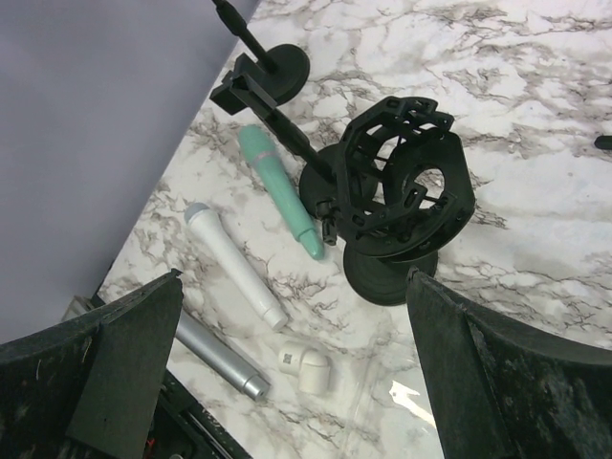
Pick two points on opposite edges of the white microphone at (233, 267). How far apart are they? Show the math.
Actual size ≈ 3.2 cm
Endpoints: (226, 273), (245, 259)
Size in pixels = √((245 − 226)² + (273 − 259)²) = 24 px
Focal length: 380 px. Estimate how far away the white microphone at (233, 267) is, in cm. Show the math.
Depth = focal length × actual size ÷ size in pixels = 380 × 3.2 ÷ 24 = 50.7 cm
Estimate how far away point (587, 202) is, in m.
0.368
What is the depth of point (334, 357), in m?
0.442
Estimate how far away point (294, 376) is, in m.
0.458
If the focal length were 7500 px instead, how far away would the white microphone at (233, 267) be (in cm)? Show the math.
Depth = focal length × actual size ÷ size in pixels = 7500 × 3.2 ÷ 24 = 1000.0 cm
